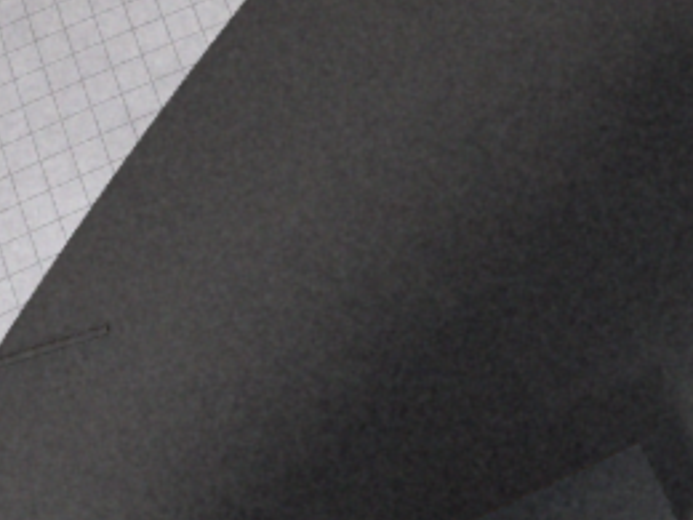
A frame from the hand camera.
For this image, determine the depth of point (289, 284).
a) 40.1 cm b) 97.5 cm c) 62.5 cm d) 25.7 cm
a) 40.1 cm
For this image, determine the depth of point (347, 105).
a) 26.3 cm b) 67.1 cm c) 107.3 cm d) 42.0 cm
d) 42.0 cm
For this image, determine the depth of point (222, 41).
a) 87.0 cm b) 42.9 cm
b) 42.9 cm
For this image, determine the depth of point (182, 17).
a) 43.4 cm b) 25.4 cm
a) 43.4 cm
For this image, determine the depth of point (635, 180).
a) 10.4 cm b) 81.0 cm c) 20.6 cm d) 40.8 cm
d) 40.8 cm
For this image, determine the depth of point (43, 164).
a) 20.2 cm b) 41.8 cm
b) 41.8 cm
